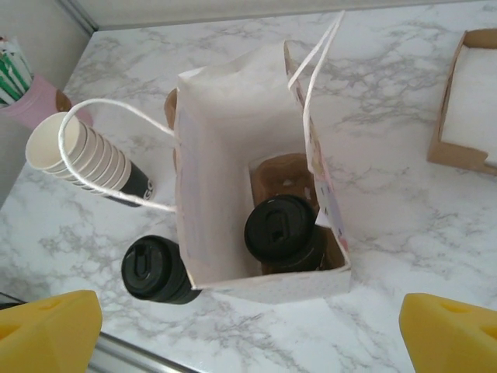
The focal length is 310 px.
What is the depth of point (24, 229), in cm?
65.7
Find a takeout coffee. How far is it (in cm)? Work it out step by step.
Position in the image: (281, 231)
Opposite edges: (244, 235), (321, 232)
Apparent span = sqrt((321 - 244)**2 + (235 - 232)**2) = 77 px
True span ~ 8.7 cm
Distance = focal length * true span / apparent span = 310 * 8.7 / 77 = 35.0 cm
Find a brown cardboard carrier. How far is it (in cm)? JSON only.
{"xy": [281, 172], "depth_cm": 49.6}
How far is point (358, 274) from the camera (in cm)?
43.2
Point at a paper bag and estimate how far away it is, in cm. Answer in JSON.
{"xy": [225, 179], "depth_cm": 38.2}
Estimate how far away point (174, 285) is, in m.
0.416
